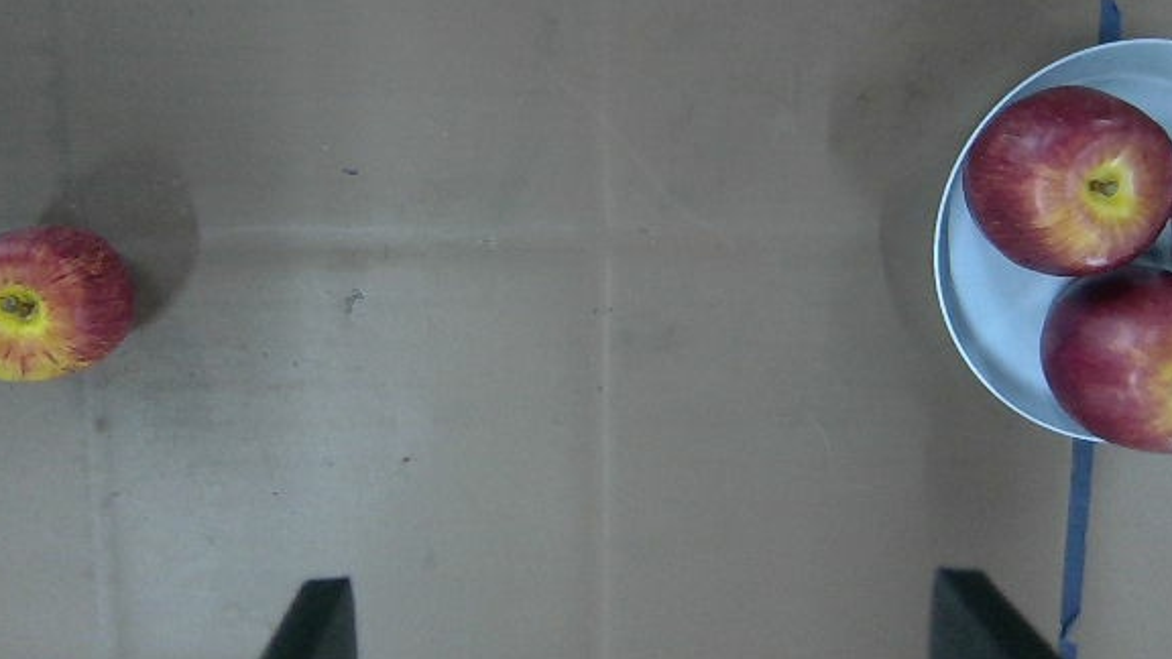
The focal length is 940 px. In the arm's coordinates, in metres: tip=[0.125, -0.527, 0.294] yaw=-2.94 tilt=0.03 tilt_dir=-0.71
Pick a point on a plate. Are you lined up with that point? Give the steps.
Plate: pixel (995, 302)
Spot straight below the gripper: (607, 336)
Gap right in the image ≈ 0.183 m
Gap up in the image ≈ 0.015 m
Image right, in the arm's axes = (cos(yaw), sin(yaw)) = (cos(-2.94), sin(-2.94)) = (-0.980, -0.200)
Image up, in the arm's axes = (-sin(yaw), cos(yaw)) = (0.200, -0.980)
Move = gap right × image right + gap up × image up = 0.183 × (-0.980, -0.200) + 0.015 × (0.200, -0.980) = (-0.176, -0.051) m
Target = tip + move = (0.125, -0.527) + (-0.176, -0.051) = (-0.051, -0.578) m
Distance to move = √((-0.176)² + (-0.051)²) = 0.183 m
Lined up (within 0.02 m)? 0.183 ≥ 0.02, so no
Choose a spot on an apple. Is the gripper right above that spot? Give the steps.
Apple: pixel (1073, 173)
Spot straight below the gripper: (607, 336)
Gap right in the image ≈ 0.183 m
Gap up in the image ≈ 0.074 m
Image right, in the arm's axes = (cos(yaw), sin(yaw)) = (cos(-2.94), sin(-2.94)) = (-0.980, -0.200)
Image up, in the arm's axes = (-sin(yaw), cos(yaw)) = (0.200, -0.980)
Move = gap right × image right + gap up × image up = 0.183 × (-0.980, -0.200) + 0.074 × (0.200, -0.980) = (-0.165, -0.109) m
Target = tip + move = (0.125, -0.527) + (-0.165, -0.109) = (-0.040, -0.636) m
Distance to move = √((-0.165)² + (-0.109)²) = 0.198 m
Lined up (within 0.02 m)? 0.198 ≥ 0.02, so no
